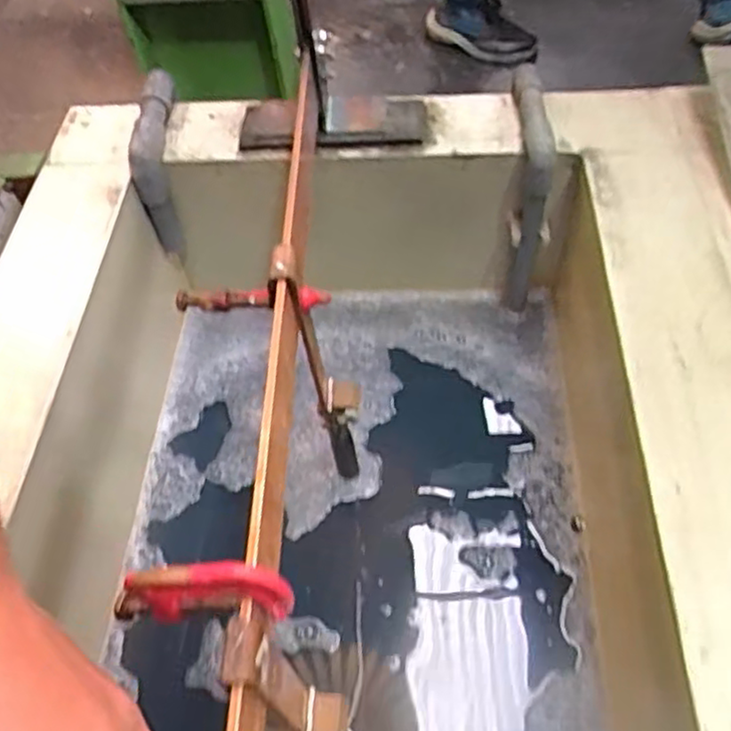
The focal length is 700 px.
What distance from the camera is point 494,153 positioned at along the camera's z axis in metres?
0.77

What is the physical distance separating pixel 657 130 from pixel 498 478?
0.42m

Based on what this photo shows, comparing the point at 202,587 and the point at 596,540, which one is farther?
the point at 596,540

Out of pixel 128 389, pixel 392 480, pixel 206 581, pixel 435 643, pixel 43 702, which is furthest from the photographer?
pixel 128 389

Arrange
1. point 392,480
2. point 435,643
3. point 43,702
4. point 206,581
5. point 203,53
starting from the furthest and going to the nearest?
point 203,53
point 392,480
point 435,643
point 206,581
point 43,702

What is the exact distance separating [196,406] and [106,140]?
12.72 inches

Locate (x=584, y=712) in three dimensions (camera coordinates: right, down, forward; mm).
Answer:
(198, 313, 635)

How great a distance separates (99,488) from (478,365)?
0.47 meters

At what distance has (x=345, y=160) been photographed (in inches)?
30.43

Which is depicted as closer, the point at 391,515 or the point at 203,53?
the point at 391,515

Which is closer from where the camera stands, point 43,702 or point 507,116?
point 43,702

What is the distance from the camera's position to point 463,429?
32.46 inches

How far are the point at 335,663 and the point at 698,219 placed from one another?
560 mm

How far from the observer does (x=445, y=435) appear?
0.82 meters

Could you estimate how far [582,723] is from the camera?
0.63m

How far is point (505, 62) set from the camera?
1.74 m

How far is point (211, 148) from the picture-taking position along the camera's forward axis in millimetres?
791

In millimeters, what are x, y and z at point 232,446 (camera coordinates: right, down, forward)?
(-155, 95, 823)

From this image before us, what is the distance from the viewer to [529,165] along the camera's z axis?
29.11 inches

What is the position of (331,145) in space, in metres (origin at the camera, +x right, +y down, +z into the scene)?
(-0.037, -0.239, 0.767)

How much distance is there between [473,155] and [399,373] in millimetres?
271

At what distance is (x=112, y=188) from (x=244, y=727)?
55.9cm

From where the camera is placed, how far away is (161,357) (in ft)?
3.00
